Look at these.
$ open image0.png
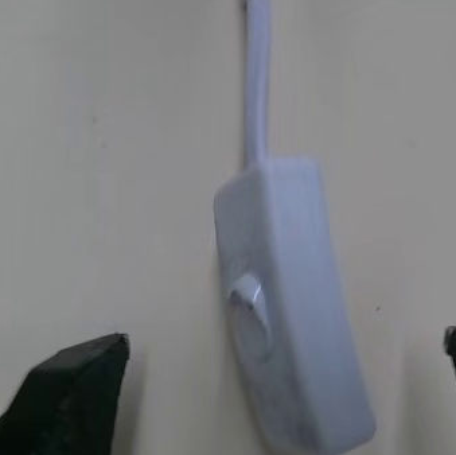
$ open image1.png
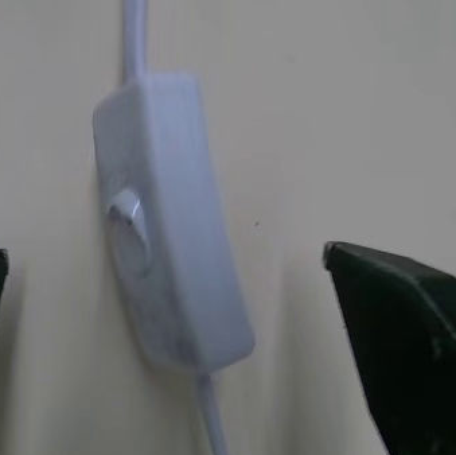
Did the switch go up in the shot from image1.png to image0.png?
no

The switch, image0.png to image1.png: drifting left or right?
left

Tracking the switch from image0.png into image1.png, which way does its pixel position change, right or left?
left

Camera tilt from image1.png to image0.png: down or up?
up

